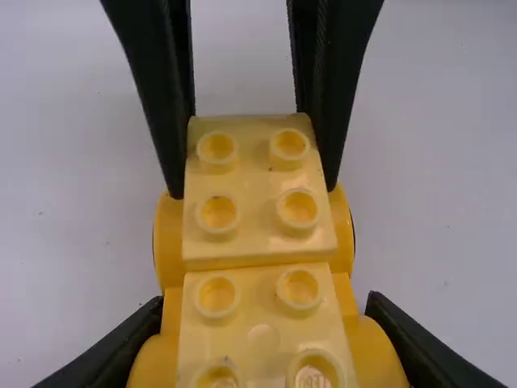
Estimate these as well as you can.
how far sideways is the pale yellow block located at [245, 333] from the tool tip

Approximately 0.4cm to the left.

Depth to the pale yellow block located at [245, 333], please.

Maybe 6.0cm.

